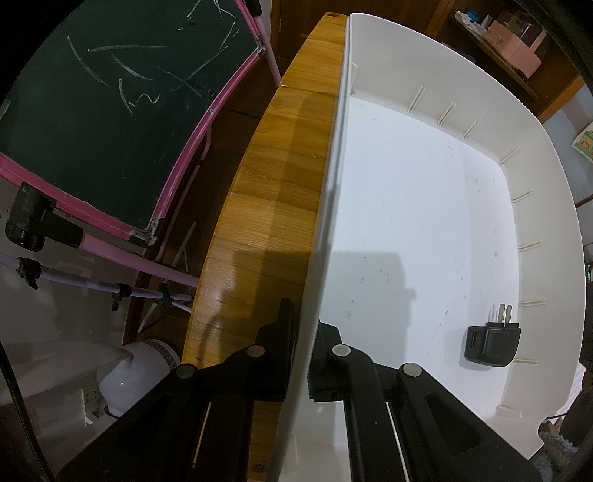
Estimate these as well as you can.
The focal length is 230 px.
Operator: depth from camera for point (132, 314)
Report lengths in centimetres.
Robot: 62.4 cm
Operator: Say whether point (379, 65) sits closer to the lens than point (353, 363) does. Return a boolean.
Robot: false
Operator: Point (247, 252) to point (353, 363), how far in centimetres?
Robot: 9.3 cm
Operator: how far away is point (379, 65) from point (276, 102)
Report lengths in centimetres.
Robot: 10.0 cm
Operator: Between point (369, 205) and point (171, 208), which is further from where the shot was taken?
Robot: point (171, 208)
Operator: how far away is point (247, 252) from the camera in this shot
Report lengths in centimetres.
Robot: 13.9 cm
